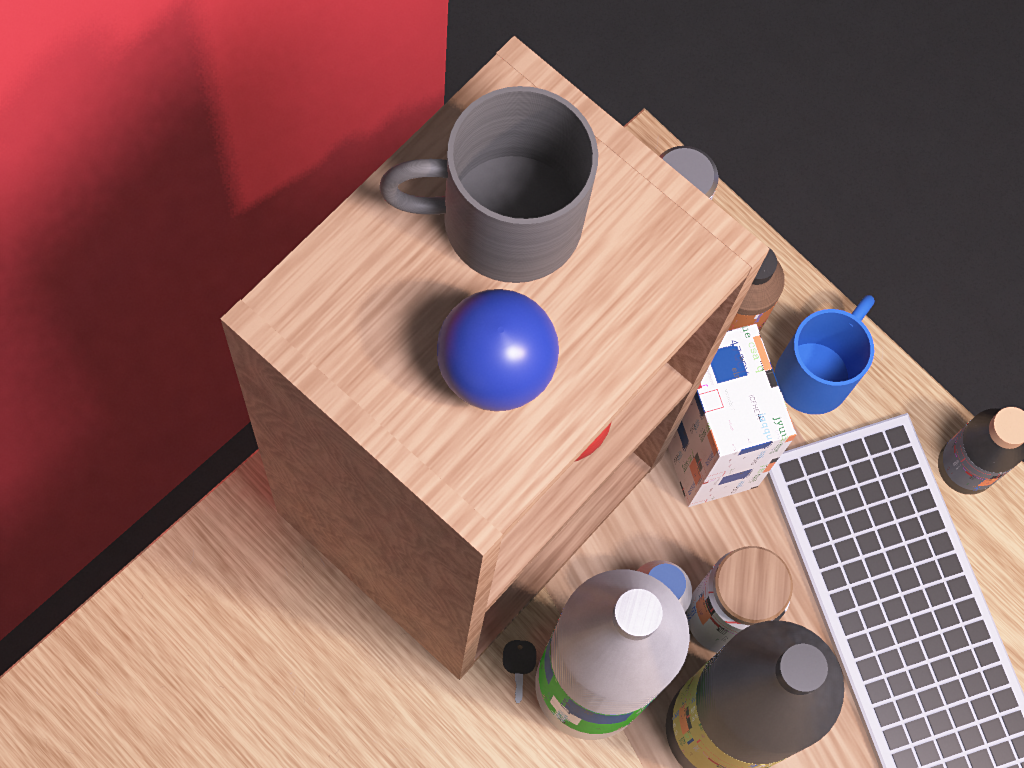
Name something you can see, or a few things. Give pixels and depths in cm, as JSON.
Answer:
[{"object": "bottle", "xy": [757, 699], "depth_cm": 114.8}, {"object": "ball", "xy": [497, 350], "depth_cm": 93.6}]

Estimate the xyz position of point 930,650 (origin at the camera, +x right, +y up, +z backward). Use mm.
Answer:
(334, -213, -1418)

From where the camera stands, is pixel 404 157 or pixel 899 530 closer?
pixel 404 157

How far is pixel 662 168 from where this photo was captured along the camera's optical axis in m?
1.044

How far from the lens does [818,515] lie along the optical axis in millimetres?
1447

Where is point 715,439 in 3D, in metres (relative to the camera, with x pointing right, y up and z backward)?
(0.151, -0.041, -1.314)

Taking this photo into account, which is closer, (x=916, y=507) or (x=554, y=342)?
(x=554, y=342)

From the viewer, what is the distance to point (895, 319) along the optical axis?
2.431 meters

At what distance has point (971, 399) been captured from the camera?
2.401 metres

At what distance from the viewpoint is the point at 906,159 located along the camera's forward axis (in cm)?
250.6

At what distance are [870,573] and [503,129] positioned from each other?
603 millimetres

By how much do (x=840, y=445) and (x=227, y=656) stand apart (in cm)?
52.7

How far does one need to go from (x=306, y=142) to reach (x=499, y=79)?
739mm

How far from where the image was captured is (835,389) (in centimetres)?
142.5

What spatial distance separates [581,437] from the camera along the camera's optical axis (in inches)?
39.03

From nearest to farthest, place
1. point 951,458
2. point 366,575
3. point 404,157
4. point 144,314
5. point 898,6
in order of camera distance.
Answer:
point 404,157
point 366,575
point 951,458
point 144,314
point 898,6

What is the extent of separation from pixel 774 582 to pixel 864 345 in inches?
9.49

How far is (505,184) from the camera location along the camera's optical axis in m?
1.031
